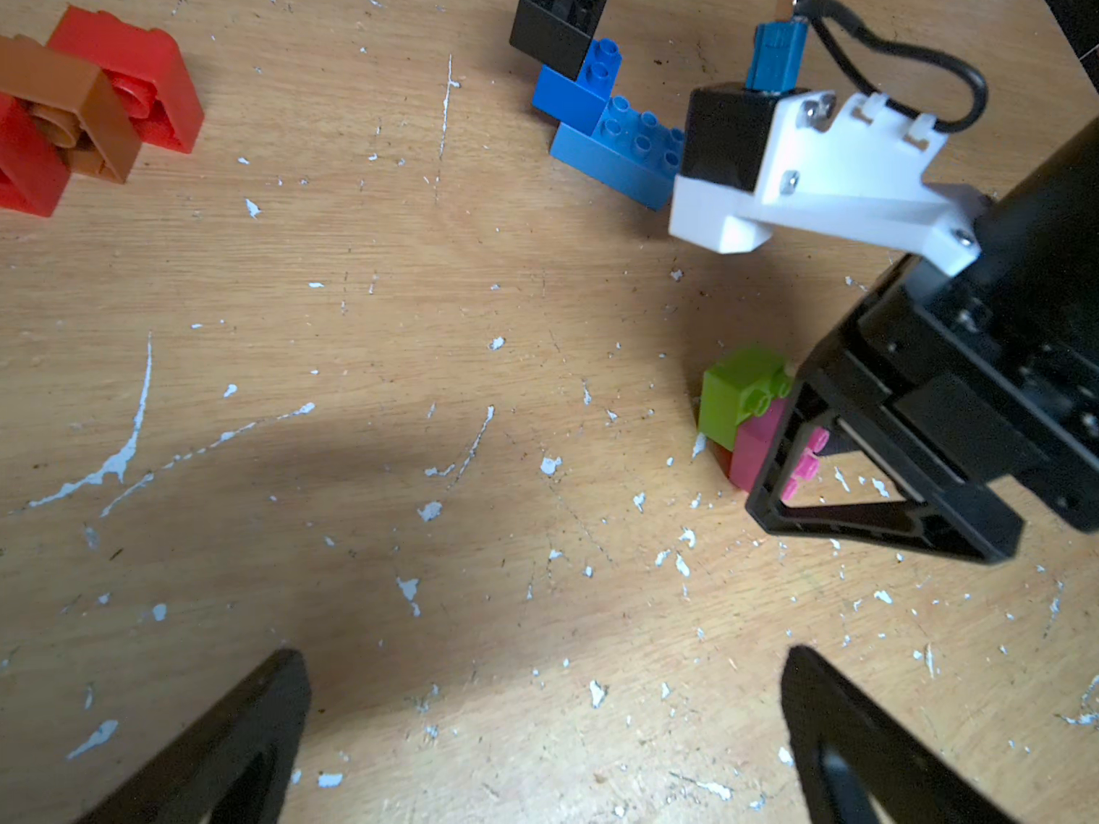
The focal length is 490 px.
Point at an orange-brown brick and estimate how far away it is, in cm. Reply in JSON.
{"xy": [48, 98], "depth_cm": 15.0}
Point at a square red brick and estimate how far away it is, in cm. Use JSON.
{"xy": [138, 69], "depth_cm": 16.2}
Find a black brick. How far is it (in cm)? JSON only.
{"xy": [558, 11], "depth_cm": 19.2}
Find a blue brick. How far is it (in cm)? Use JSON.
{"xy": [578, 90], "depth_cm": 21.2}
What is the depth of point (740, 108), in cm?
15.0
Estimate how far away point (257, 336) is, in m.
0.177
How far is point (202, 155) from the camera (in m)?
0.191
